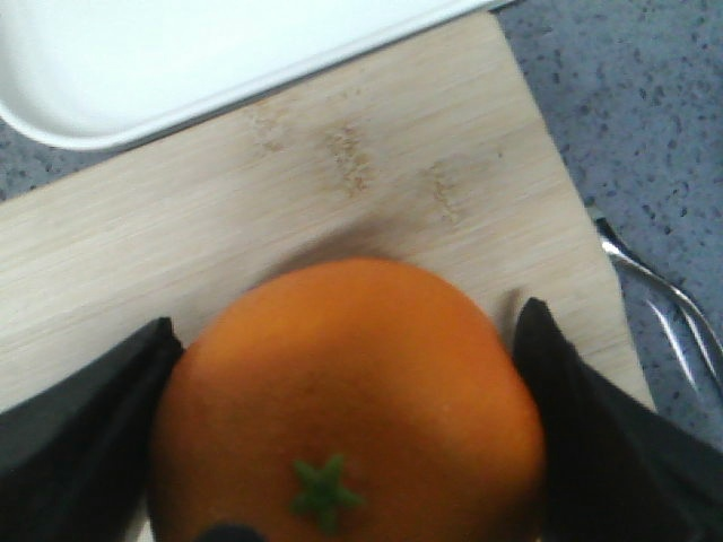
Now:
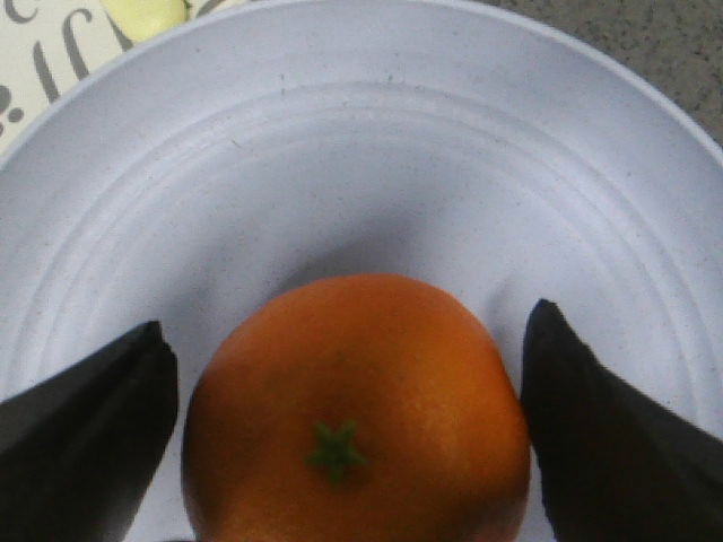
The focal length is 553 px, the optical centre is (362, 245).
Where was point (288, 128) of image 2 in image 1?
out of view
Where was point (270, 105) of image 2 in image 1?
out of view
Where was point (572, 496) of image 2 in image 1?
on the gripper
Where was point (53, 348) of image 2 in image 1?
out of view
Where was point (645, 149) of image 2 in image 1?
out of view
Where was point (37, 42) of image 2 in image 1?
out of view
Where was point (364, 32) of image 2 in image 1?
out of view
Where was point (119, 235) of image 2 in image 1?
out of view
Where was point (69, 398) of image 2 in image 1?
on the gripper
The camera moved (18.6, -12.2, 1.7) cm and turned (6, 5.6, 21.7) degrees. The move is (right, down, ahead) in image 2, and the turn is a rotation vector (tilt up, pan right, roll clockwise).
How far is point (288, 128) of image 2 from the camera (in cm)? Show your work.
Same point in image 1: out of view, so can't triangulate
Estimated depth ≈ 16.4 cm
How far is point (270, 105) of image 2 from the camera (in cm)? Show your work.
Same point in image 1: out of view, so can't triangulate
Estimated depth ≈ 16.2 cm
